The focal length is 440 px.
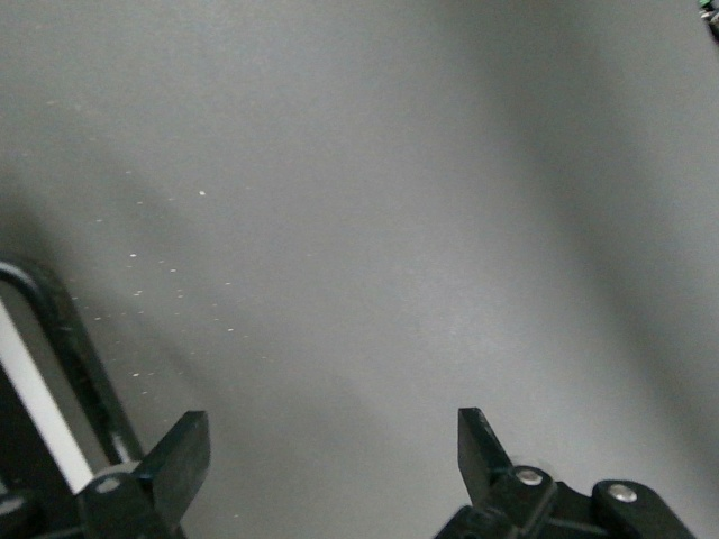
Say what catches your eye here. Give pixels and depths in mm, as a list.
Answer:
- handle (62, 337): 187 mm

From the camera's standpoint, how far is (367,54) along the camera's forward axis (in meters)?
0.298

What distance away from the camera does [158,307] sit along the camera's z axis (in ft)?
0.966

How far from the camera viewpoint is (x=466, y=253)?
13.87 inches

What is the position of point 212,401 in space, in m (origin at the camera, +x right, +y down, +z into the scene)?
(-0.110, 0.094, 0.319)

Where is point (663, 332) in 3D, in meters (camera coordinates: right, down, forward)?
(0.303, 0.059, 0.435)

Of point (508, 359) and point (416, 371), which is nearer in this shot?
point (416, 371)

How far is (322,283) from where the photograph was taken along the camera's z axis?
1.062 feet

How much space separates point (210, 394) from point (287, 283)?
0.099m

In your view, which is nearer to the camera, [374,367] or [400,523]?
[374,367]

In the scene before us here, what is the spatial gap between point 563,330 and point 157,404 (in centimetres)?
34.5

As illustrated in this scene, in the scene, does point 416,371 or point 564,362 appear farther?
point 564,362

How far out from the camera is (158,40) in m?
0.261

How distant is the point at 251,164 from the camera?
29.2cm

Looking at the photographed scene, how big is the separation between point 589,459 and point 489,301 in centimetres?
22.3

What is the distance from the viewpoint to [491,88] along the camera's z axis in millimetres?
329

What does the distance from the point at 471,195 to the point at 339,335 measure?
15.0cm

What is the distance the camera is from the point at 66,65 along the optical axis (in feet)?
0.824
